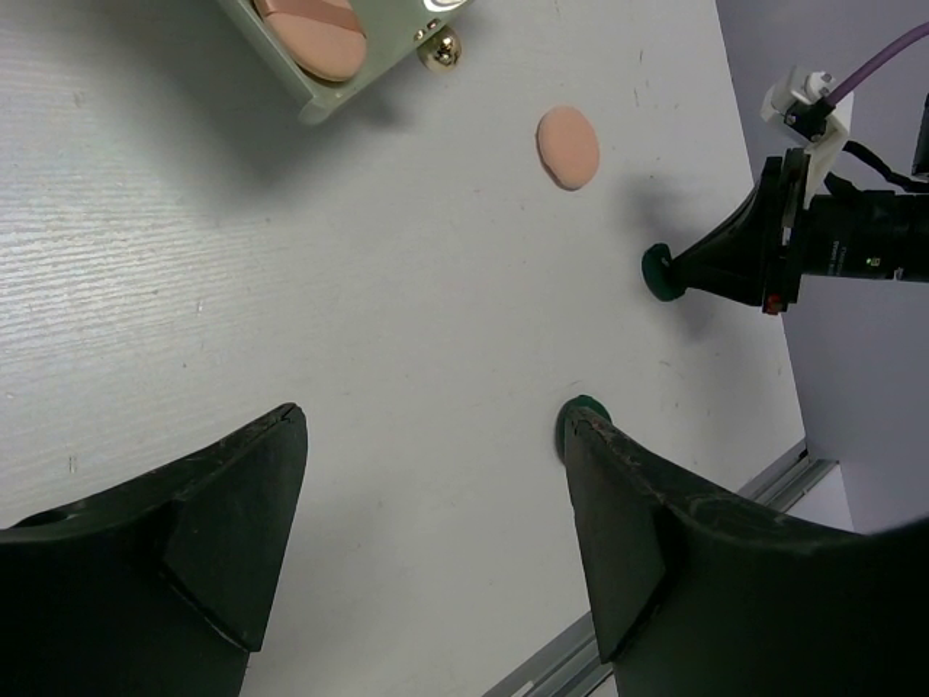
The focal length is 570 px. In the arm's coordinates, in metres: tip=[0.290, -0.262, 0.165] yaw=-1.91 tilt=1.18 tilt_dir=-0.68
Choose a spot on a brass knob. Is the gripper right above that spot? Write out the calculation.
Brass knob: pixel (440, 51)
Going straight down, the gripper lands at: (240, 431)
Gap right in the image ≈ 0.063 m
Gap up in the image ≈ 0.188 m
Image right, in the arm's axes = (cos(yaw), sin(yaw)) = (cos(-1.91), sin(-1.91)) = (-0.333, -0.943)
Image up, in the arm's axes = (-sin(yaw), cos(yaw)) = (0.943, -0.333)
Move = gap right * image right + gap up * image up = 0.063 * (-0.333, -0.943) + 0.188 * (0.943, -0.333) = (0.156, -0.122) m
New position = tip + move = (0.290, -0.262) + (0.156, -0.122) = (0.446, -0.384) m
Length of the move = sqrt(0.156^2 + (-0.122)^2) = 0.198 m
Lined up (within 0.02 m)? 0.198 >= 0.02, so no
